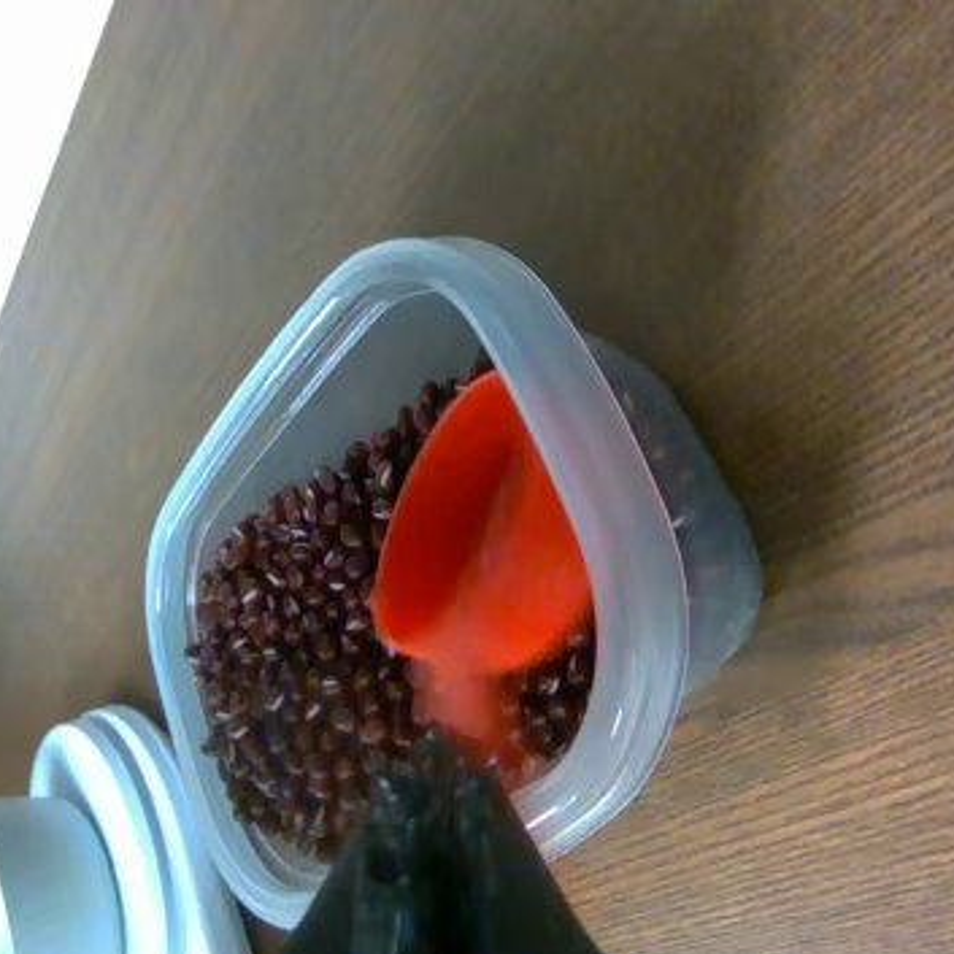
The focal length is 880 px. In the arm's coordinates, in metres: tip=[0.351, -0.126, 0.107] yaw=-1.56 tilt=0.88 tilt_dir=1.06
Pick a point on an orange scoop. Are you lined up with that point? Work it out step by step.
Orange scoop: pixel (485, 579)
Spot straight below the gripper: (877, 646)
Offset right in the image ≈ -0.058 m
Offset up in the image ≈ 0.013 m
Image right, in the arm's axes = (cos(yaw), sin(yaw)) = (cos(-1.56), sin(-1.56)) = (0.011, -1.000)
Image up, in the arm's axes = (-sin(yaw), cos(yaw)) = (1.000, 0.011)
Move = offset right * image right + offset up * image up = -0.058 * (0.011, -1.000) + 0.013 * (1.000, 0.011) = (0.012, 0.058) m
Target = tip + move = (0.351, -0.126) + (0.012, 0.058) = (0.363, -0.068) m
Distance to move = sqrt(0.012^2 + 0.058^2) = 0.059 m
Lined up (within 0.02 m)? 0.059 >= 0.02, so no
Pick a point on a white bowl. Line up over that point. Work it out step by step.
White bowl: pixel (28, 909)
Spot straight below the gripper: (877, 646)
Offset right in the image ≈ -0.283 m
Offset up in the image ≈ -0.139 m
Image right, in the arm's axes = (cos(yaw), sin(yaw)) = (cos(-1.56), sin(-1.56)) = (0.011, -1.000)
Image up, in the arm's axes = (-sin(yaw), cos(yaw)) = (1.000, 0.011)
Move = offset right * image right + offset up * image up = -0.283 * (0.011, -1.000) + (-0.139) * (1.000, 0.011) = (-0.142, 0.281) m
Target = tip + move = (0.351, -0.126) + (-0.142, 0.281) = (0.209, 0.155) m
Distance to move = sqrt((-0.142)^2 + 0.281^2) = 0.315 m
Already lined up (within 0.02 m)? 0.315 >= 0.02, so no
